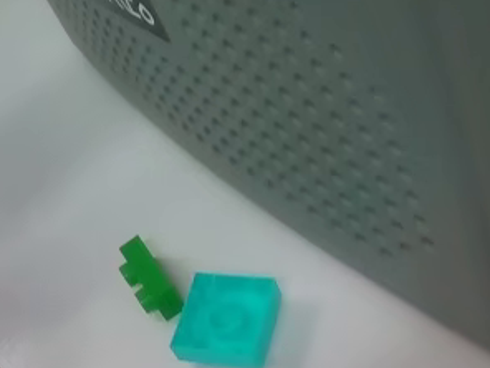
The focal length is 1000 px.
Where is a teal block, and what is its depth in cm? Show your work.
Pixel: (229, 317)
Edge pixels: (185, 310), (274, 328)
Span in pixels = √((274 − 185)² + (328 − 310)²) = 91 px
True span ≈ 3.3 cm
Depth = focal length × true span / span in pixels = 1000 × 3.3 / 91 = 36.3 cm
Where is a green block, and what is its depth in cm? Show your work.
Pixel: (156, 294)
Edge pixels: (124, 244), (171, 318)
Span in pixels = √((171 − 124)² + (318 − 244)²) = 88 px
True span ≈ 3.4 cm
Depth = focal length × true span / span in pixels = 1000 × 3.4 / 88 = 38.6 cm
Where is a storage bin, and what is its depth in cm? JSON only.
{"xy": [409, 52], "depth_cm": 22.5}
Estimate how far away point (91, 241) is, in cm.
42.1
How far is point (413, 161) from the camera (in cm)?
25.9
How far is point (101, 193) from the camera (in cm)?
44.0
